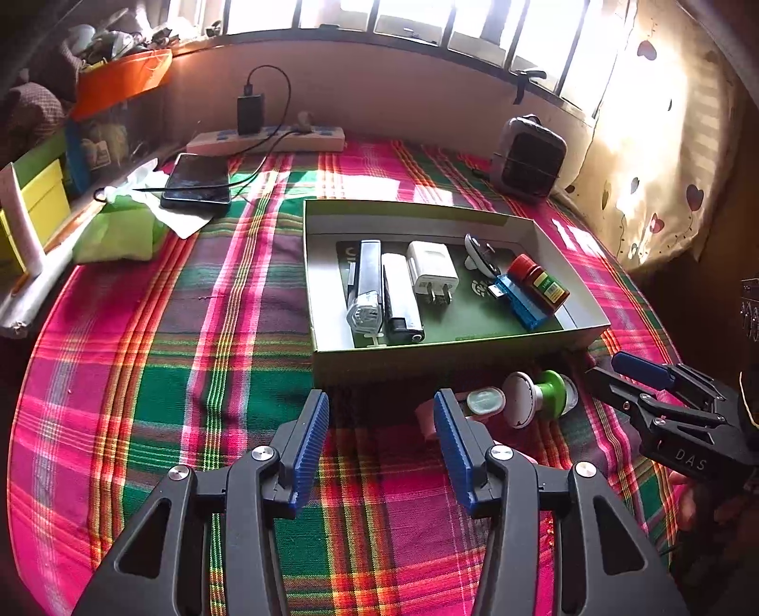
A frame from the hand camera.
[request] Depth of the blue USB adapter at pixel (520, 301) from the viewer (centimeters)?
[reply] It's roughly 21.6cm from the lens.
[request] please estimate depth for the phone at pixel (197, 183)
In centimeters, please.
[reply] Approximately 24.3cm.
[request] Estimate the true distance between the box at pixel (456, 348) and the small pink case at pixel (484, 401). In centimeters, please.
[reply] They're about 3.3cm apart.
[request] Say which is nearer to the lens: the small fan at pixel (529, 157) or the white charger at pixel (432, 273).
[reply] The white charger.
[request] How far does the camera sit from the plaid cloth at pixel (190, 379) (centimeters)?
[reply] I'd say 14.4cm.
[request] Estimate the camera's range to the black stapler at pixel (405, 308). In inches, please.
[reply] 7.6in.
